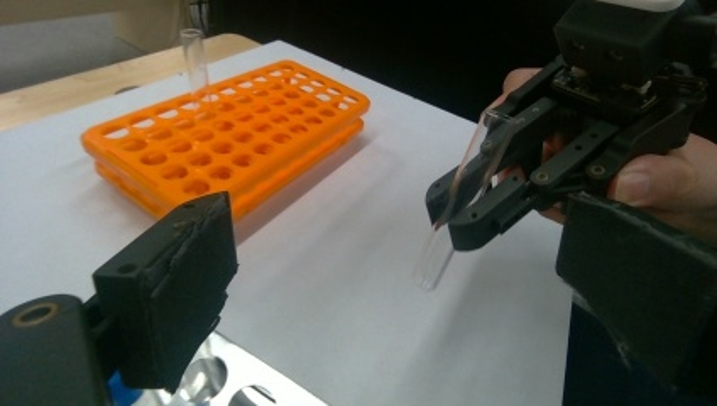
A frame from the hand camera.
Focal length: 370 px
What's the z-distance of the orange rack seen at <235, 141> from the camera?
30.9 cm
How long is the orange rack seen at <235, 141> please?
24.5 cm
